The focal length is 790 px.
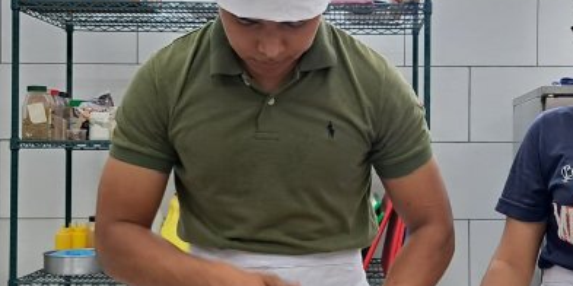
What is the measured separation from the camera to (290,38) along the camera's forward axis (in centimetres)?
118

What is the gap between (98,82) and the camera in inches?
116

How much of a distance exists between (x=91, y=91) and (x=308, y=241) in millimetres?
1836

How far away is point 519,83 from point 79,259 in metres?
1.63

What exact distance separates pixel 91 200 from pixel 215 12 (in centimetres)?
86

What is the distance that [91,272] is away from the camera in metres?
2.56

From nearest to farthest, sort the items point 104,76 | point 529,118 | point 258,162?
point 258,162 < point 529,118 < point 104,76

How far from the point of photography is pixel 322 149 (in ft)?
4.18

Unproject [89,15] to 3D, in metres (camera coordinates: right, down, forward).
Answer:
(-0.67, -0.44, 2.76)

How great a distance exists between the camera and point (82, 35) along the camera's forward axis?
293 centimetres

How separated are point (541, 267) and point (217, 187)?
0.62 m

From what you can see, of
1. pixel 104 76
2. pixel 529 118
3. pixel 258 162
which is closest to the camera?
pixel 258 162

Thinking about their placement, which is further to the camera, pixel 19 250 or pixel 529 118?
pixel 19 250

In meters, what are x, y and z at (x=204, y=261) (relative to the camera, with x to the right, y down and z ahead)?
(-0.12, 0.17, 1.16)

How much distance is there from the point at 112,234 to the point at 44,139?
1.44 meters

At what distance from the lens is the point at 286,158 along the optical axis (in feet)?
4.16

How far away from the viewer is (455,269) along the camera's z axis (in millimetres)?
2810

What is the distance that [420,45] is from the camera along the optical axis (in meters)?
2.83

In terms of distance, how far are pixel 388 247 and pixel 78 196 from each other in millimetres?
1173

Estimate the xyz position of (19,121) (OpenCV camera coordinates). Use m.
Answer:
(-0.89, -0.07, 2.73)

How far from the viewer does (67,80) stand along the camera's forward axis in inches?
114

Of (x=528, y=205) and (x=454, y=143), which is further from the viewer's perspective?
(x=454, y=143)
